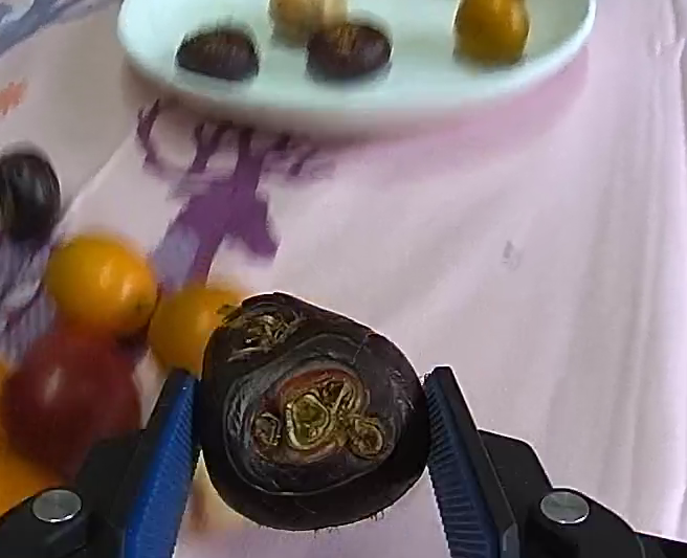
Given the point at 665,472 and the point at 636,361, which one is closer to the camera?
the point at 665,472

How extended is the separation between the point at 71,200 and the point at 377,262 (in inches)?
5.49

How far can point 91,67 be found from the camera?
33.8cm

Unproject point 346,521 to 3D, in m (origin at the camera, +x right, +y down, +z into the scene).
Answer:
(0.001, 0.044, 0.111)

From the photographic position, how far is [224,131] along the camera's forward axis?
29.0 cm

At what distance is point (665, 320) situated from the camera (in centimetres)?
20.6

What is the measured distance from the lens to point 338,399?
11.2 cm

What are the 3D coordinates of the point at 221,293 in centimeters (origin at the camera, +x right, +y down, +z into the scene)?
(-3.6, 0.5, 19.2)

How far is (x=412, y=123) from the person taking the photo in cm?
26.1

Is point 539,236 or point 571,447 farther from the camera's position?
point 539,236

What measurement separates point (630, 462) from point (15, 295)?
23.0 centimetres

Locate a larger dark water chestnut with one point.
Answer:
[312, 418]

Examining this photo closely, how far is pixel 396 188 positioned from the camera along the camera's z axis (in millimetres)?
258

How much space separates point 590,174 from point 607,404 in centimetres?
10.8

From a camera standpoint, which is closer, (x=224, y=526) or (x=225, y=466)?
(x=225, y=466)

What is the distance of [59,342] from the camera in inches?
6.15

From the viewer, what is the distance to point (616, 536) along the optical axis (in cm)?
7.0

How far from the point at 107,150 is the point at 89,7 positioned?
173mm
